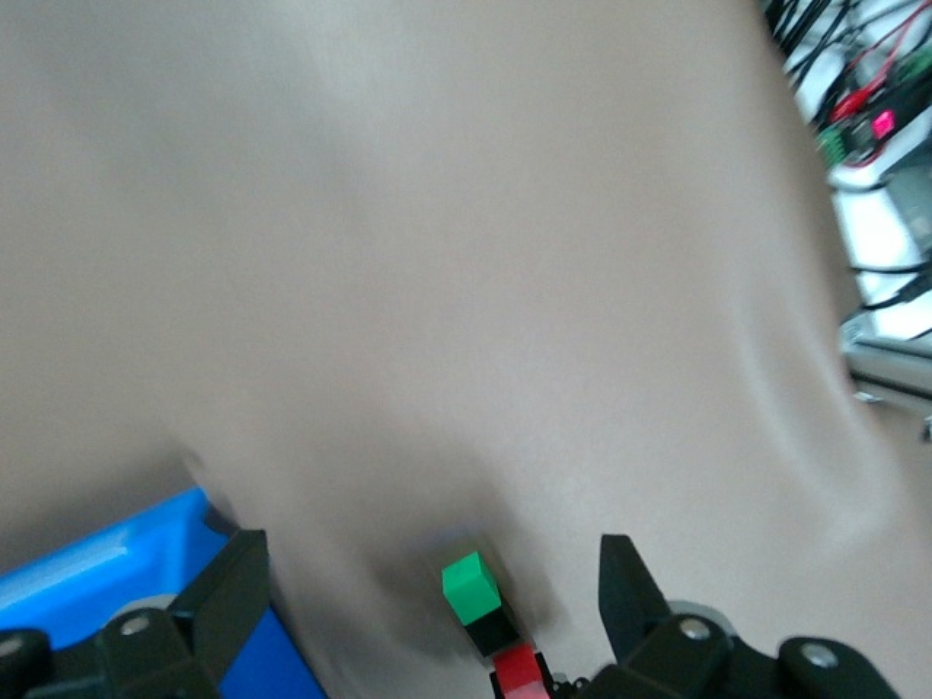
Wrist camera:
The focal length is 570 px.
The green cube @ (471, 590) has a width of 1.5 inches.
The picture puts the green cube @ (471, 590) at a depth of 17.2 inches.
